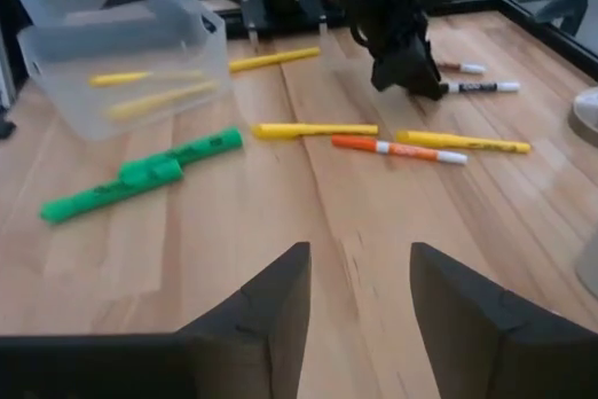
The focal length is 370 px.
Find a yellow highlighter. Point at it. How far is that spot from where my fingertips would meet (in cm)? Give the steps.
Where the fingertips would meet: pixel (365, 258), depth ≈ 10.9 cm
Yellow highlighter: pixel (124, 111), depth ≈ 39.3 cm
Forward = object depth - fingertip depth = 39.3 - 10.9 = 28.4 cm
Right of the fingertips ≈ -22.8 cm
Down from the fingertips ≈ -10.7 cm
Distance = sqrt(forward^2 + right^2 + down^2) = sqrt(28.4^2 + (-22.8)^2 + (-10.7)^2) = 38.0 cm
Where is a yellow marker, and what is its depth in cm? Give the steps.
Pixel: (435, 140)
Opposite edges: (395, 137), (530, 147)
Size in pixels = sqrt((530 - 395)^2 + (147 - 137)^2) = 135 px
Real size ≈ 13.6 cm
Distance from the camera = focal length * real size / size in pixels = 370 * 13.6 / 135 = 37.3 cm
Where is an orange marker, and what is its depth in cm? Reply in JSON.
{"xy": [369, 145], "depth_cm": 37.7}
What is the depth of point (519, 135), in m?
0.40
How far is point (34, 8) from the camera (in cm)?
49.3
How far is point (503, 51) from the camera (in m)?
0.53
